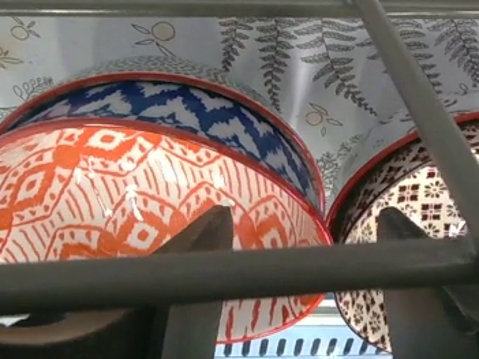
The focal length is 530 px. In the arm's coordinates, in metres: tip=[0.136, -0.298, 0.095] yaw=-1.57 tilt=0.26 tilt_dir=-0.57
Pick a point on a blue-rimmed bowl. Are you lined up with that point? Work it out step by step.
Blue-rimmed bowl: at (198, 111)
Spot straight below the gripper: (296, 194)
Offset right in the image ≈ -0.026 m
Offset up in the image ≈ 0.026 m
Image right, in the arm's axes = (cos(yaw), sin(yaw)) = (cos(-1.57), sin(-1.57)) = (0.001, -1.000)
Image up, in the arm's axes = (-sin(yaw), cos(yaw)) = (1.000, 0.001)
Move = offset right * image right + offset up * image up = -0.026 * (0.001, -1.000) + 0.026 * (1.000, 0.001) = (0.026, 0.026) m
Target = tip + move = (0.136, -0.298) + (0.026, 0.026) = (0.162, -0.272) m
Length of the move = sqrt(0.026^2 + 0.026^2) = 0.037 m
Lined up (within 0.02 m)? 0.037 >= 0.02, so no
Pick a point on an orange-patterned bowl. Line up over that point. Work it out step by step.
Orange-patterned bowl: at (64, 189)
Spot straight below the gripper: (296, 194)
Offset right in the image ≈ -0.083 m
Offset up in the image ≈ -0.025 m
Image right, in the arm's axes = (cos(yaw), sin(yaw)) = (cos(-1.57), sin(-1.57)) = (0.001, -1.000)
Image up, in the arm's axes = (-sin(yaw), cos(yaw)) = (1.000, 0.001)
Move = offset right * image right + offset up * image up = -0.083 * (0.001, -1.000) + (-0.025) * (1.000, 0.001) = (-0.025, 0.083) m
Target = tip + move = (0.136, -0.298) + (-0.025, 0.083) = (0.111, -0.215) m
Length of the move = sqrt((-0.025)^2 + 0.083^2) = 0.087 m
Already lined up (within 0.02 m)? 0.087 >= 0.02, so no
